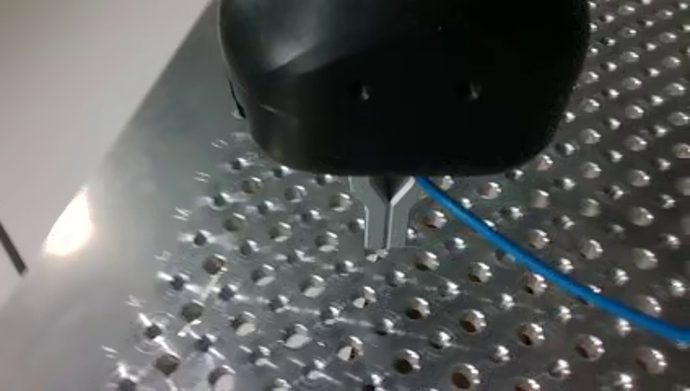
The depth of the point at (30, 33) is 11 inches.
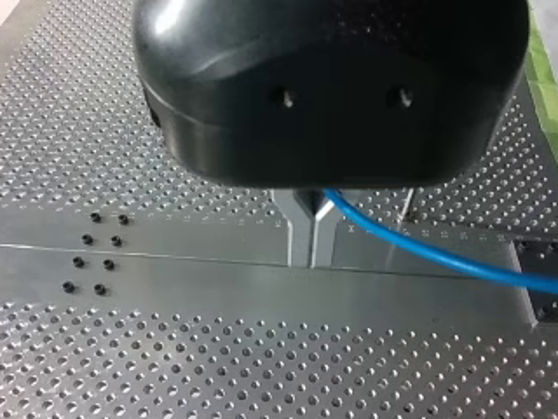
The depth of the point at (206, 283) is 20 inches.
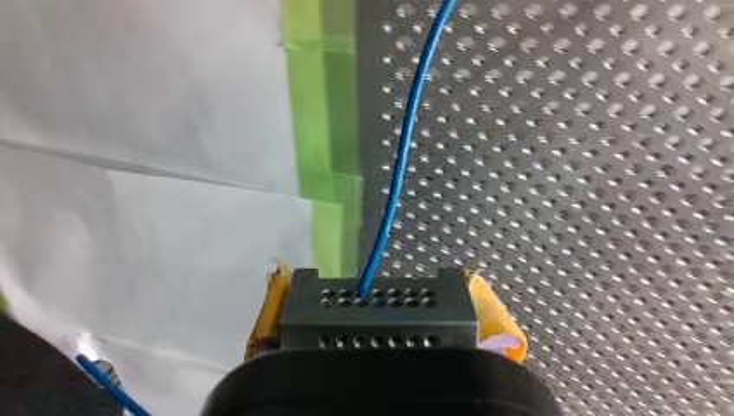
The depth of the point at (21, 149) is 19 inches.
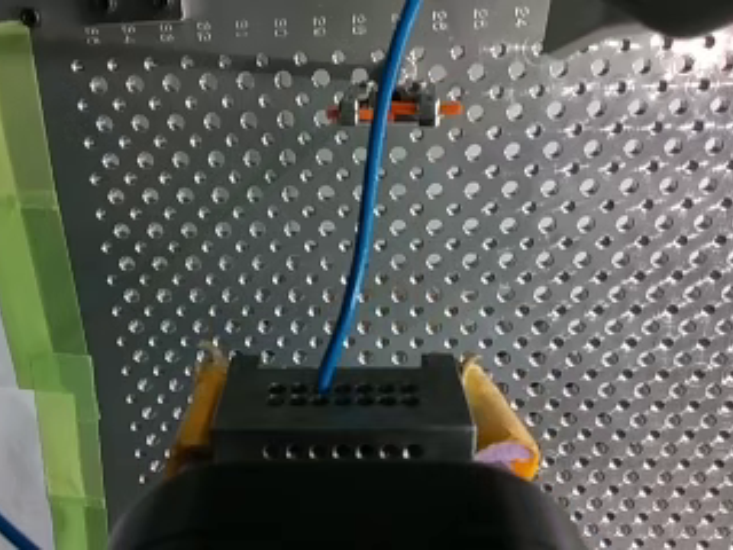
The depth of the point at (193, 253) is 16 inches.
